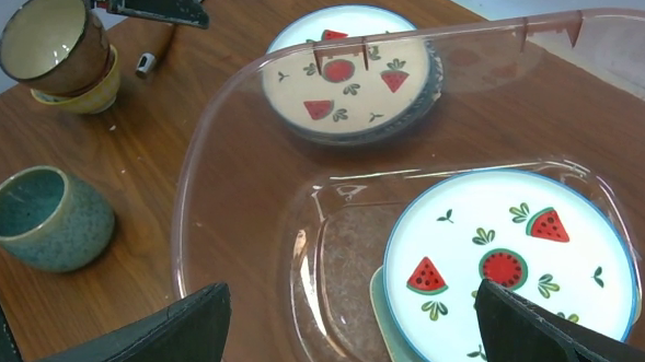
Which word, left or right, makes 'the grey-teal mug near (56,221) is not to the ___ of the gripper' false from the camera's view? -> left
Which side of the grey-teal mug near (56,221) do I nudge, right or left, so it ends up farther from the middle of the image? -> right
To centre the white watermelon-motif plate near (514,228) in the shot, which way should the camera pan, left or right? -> right
